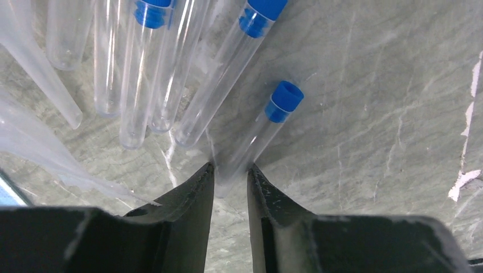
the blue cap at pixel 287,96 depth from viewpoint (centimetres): 11.2
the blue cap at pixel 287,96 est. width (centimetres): 1.2
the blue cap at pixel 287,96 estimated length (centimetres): 2.0
